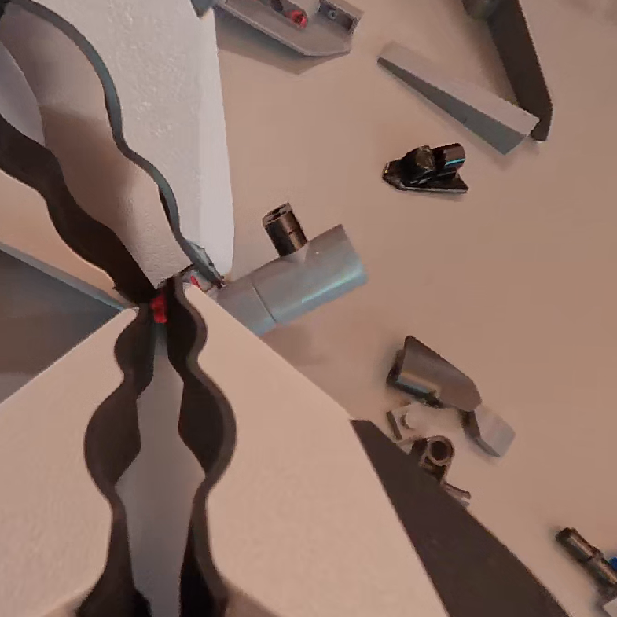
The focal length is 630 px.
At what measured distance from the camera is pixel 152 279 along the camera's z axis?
0.16 meters

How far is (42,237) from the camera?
0.12m

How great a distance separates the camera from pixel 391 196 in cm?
19.7

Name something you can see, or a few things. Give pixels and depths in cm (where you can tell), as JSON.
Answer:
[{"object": "small red pin", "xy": [158, 308]}, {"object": "cylinder", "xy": [295, 276], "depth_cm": 15.3}, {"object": "grey wedge panel", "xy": [458, 100], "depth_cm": 20.7}]

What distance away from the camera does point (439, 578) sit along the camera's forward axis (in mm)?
75

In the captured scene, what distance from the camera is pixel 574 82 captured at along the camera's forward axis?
0.23m

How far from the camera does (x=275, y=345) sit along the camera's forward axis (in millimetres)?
171

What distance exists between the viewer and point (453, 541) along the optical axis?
81mm

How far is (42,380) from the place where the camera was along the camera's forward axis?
9.6 cm

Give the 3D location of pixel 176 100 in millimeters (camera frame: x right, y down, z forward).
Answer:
(-26, -38, 119)

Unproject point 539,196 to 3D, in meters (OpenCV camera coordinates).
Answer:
(0.063, -0.031, 0.212)
